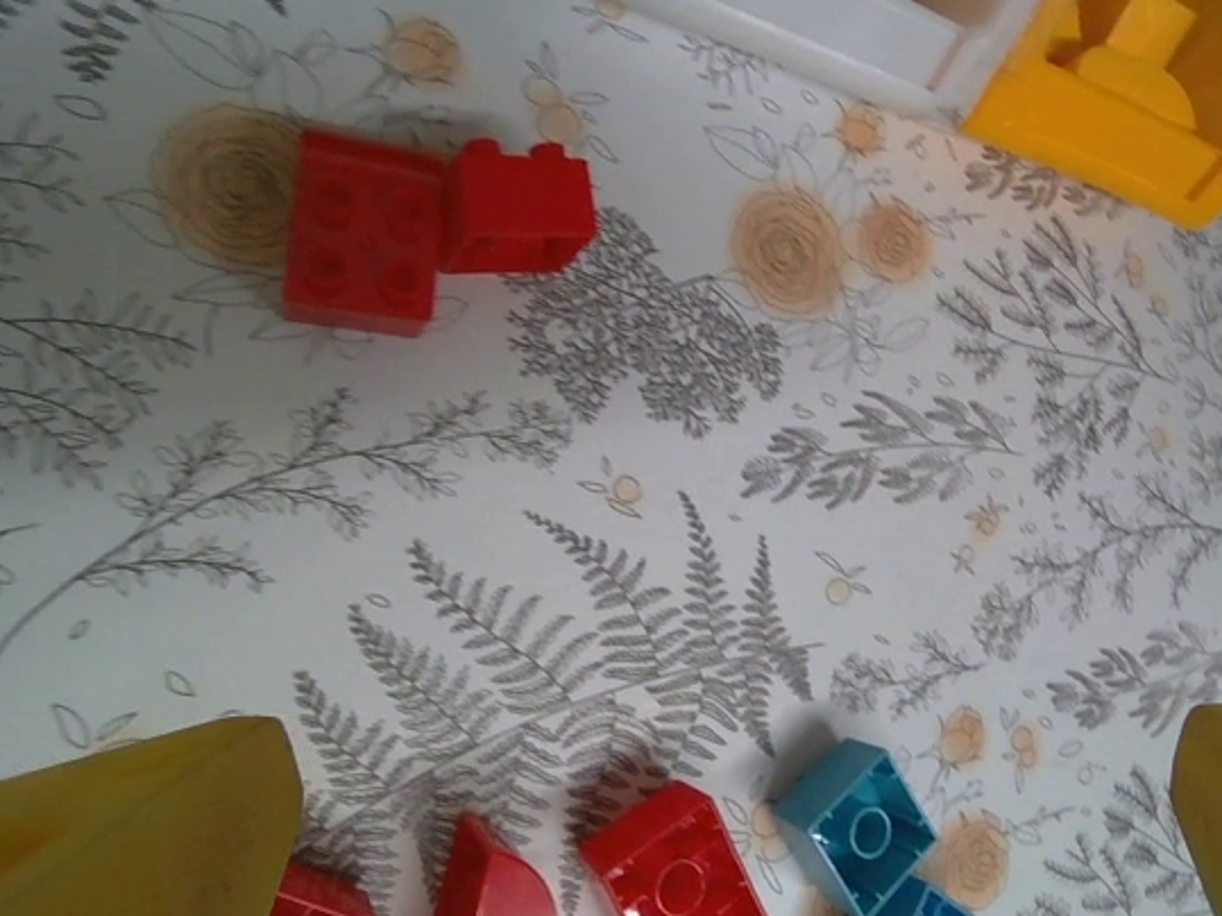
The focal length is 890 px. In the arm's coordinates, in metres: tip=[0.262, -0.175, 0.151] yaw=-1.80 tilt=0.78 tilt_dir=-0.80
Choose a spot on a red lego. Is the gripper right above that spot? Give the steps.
Red lego: pixel (667, 867)
Spot straight below the gripper: (462, 664)
Gap right in the picture ~ 0.045 m
Gap up in the picture ~ -0.047 m
Picture right, in the arm's axes = (cos(yaw), sin(yaw)) = (cos(-1.80), sin(-1.80)) = (-0.227, -0.974)
Picture up, in the arm's axes = (-sin(yaw), cos(yaw)) = (0.974, -0.227)
Move = gap right * picture right + gap up * picture up = 0.045 * (-0.227, -0.974) + (-0.047) * (0.974, -0.227) = (-0.056, -0.033) m
New position = tip + move = (0.262, -0.175) + (-0.056, -0.033) = (0.206, -0.208) m
Length of the move = sqrt((-0.056)**2 + (-0.033)**2) = 0.065 m
Lined up (within 0.02 m)? 0.065 >= 0.02, so no
